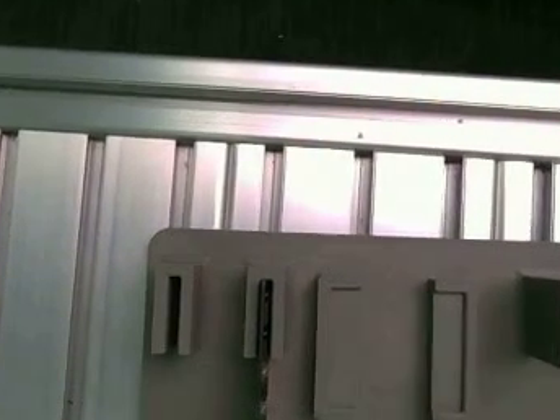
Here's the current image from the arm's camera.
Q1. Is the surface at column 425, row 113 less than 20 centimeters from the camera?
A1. no

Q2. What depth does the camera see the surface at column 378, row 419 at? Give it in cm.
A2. 27.1 centimeters

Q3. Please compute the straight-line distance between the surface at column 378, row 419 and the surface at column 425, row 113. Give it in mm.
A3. 134 millimeters

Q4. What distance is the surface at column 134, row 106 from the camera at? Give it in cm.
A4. 28.8 centimeters

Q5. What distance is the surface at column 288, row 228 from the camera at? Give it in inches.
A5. 11.1 inches

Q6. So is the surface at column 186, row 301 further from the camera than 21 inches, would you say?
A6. no

